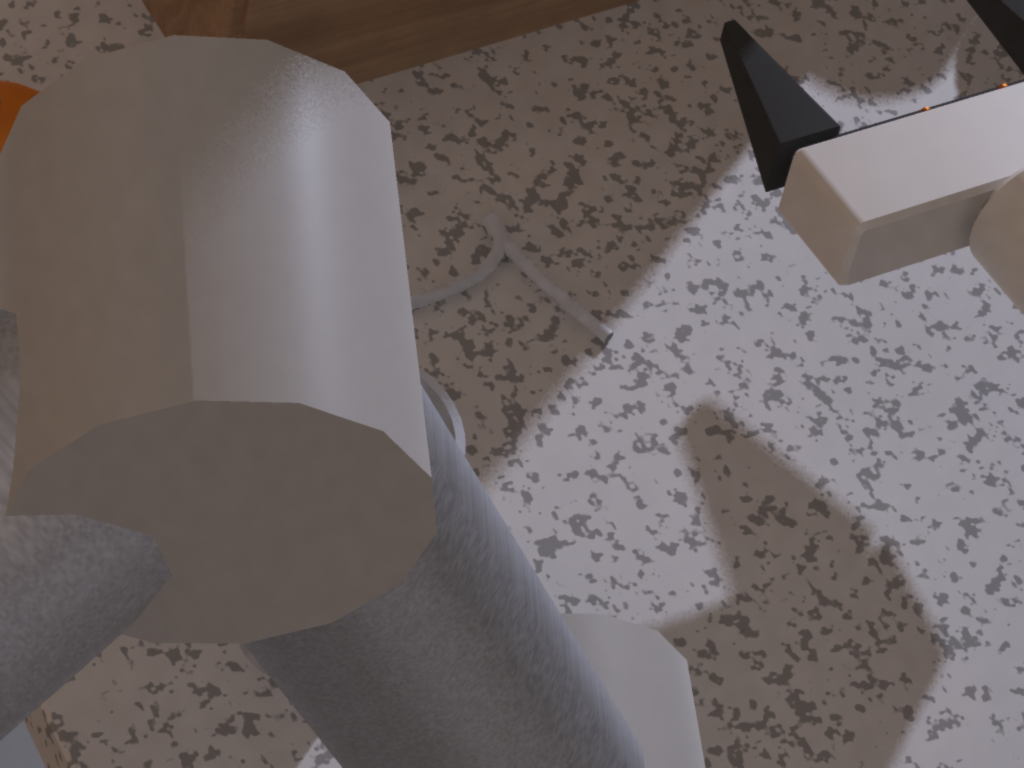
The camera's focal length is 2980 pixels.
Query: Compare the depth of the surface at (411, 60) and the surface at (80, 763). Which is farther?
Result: the surface at (411, 60)
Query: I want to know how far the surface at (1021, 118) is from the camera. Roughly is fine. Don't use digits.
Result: one hundred four centimetres
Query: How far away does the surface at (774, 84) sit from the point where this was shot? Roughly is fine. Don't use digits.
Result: one hundred four centimetres
